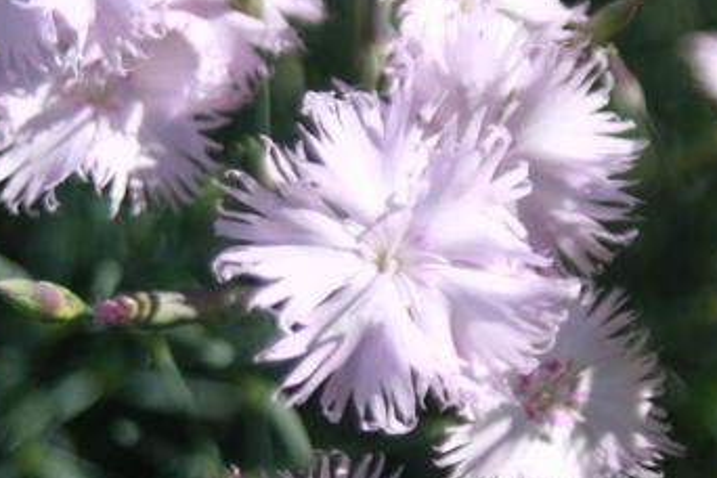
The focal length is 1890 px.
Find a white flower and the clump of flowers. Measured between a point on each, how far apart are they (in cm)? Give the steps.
White flower: at (393, 261), depth ≈ 20.7 cm
Clump of flowers: at (462, 229), depth ≈ 20.2 cm
Difference across the image ≈ 0.8 cm
Depth difference = 20.7 − 20.2 = 0.5 cm
Distance = √(difference across the image² + depth difference²) = √(0.8² + 0.5²) = 0.9 cm
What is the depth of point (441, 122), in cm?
20.9
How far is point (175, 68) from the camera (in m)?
0.220
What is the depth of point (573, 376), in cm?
22.2
